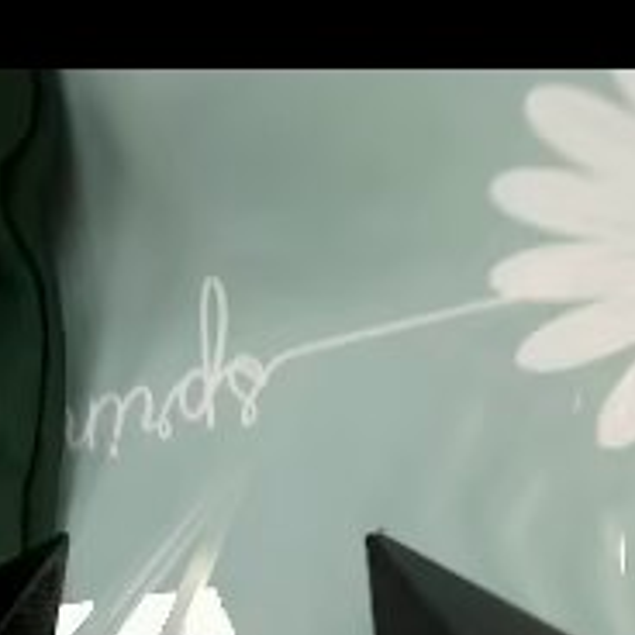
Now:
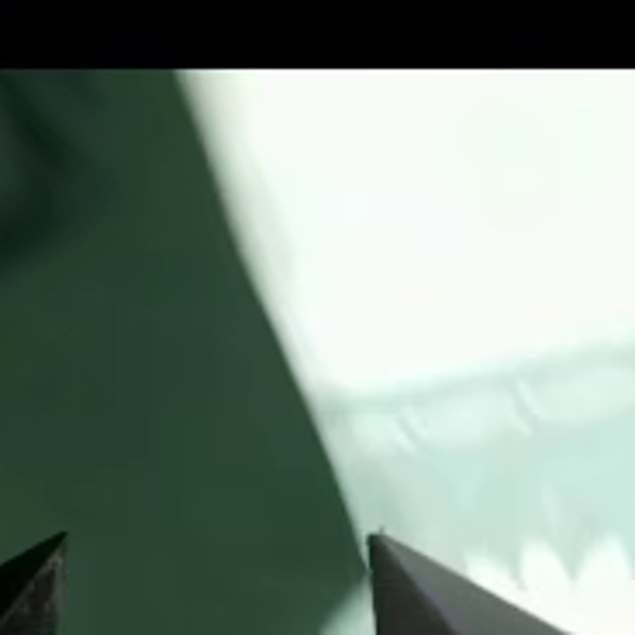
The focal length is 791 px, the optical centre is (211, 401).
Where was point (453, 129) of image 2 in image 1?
out of view
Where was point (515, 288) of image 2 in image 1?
out of view
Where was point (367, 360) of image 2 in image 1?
out of view
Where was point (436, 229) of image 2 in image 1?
out of view
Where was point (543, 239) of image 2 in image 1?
out of view
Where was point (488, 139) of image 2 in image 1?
out of view
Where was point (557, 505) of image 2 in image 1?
out of view
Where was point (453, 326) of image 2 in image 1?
out of view
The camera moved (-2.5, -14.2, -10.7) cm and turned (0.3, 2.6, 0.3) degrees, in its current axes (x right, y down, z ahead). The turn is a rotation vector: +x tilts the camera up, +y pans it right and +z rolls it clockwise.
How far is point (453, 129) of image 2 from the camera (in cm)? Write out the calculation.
Same point in image 1: out of view, so can't triangulate
Estimated depth ≈ 23.8 cm
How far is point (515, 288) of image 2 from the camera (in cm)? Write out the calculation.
Same point in image 1: out of view, so can't triangulate
Estimated depth ≈ 25.1 cm
